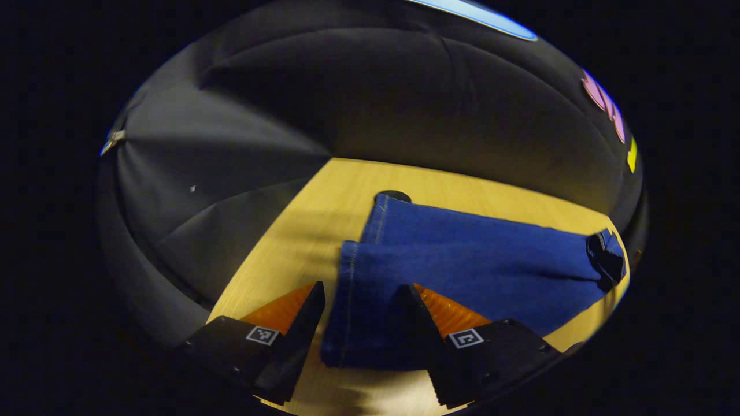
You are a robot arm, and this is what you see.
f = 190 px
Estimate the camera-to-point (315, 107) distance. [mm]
Around 249 millimetres.
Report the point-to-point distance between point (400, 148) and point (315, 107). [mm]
Around 171 millimetres.
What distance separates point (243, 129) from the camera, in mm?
Around 250 millimetres.
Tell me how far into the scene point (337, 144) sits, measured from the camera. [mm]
Around 328 millimetres.
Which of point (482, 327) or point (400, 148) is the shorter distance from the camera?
Point (482, 327).
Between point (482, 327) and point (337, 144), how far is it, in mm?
Around 359 millimetres.
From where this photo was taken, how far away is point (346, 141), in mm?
Around 318 millimetres.
